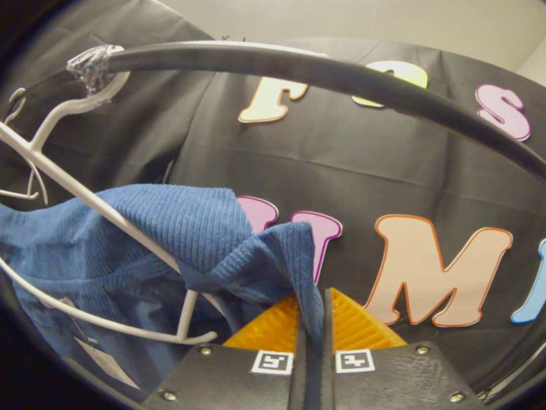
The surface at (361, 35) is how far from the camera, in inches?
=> approximately 25.4 in
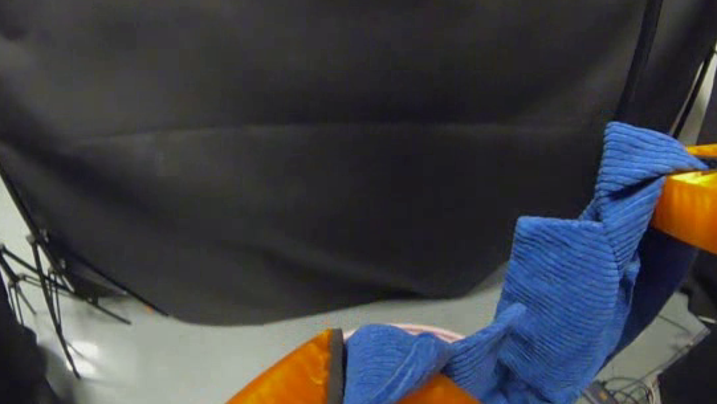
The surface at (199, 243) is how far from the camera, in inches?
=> approximately 32.3 in
